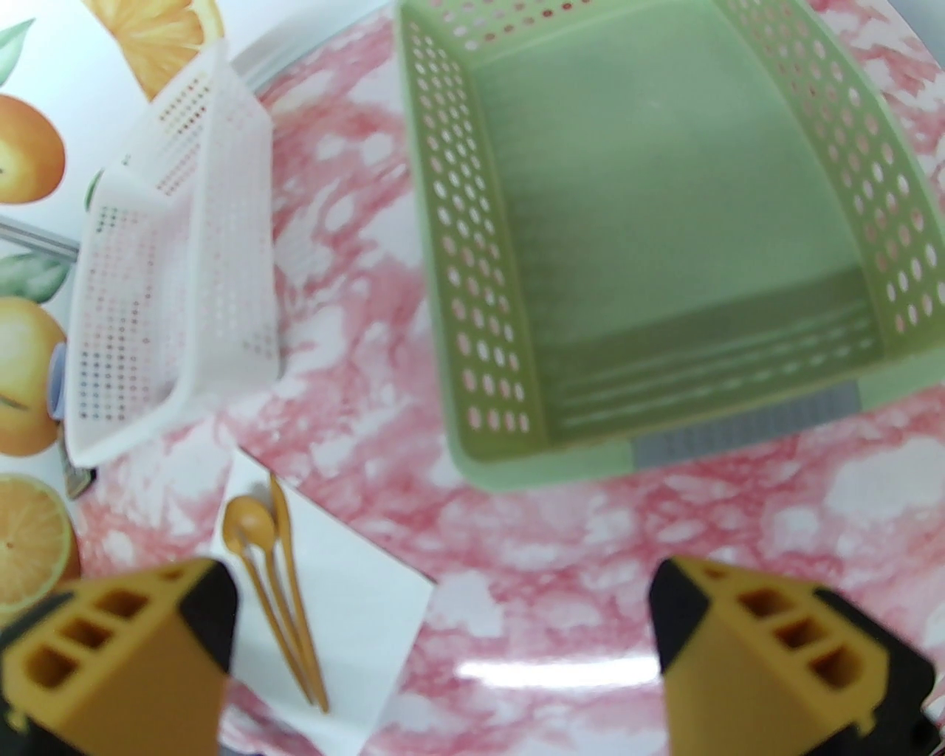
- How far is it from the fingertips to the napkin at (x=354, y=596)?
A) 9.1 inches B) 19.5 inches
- A
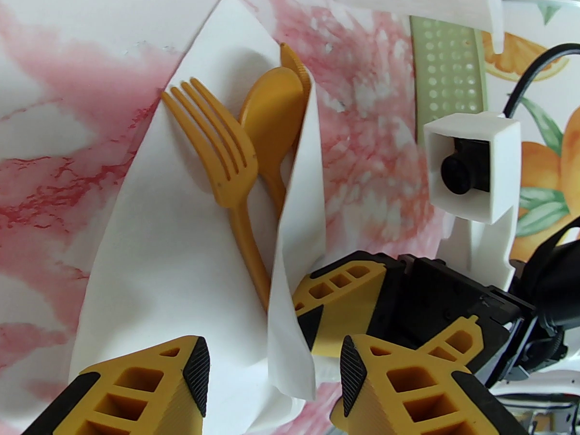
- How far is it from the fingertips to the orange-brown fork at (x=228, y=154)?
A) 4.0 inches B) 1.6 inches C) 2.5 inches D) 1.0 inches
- C
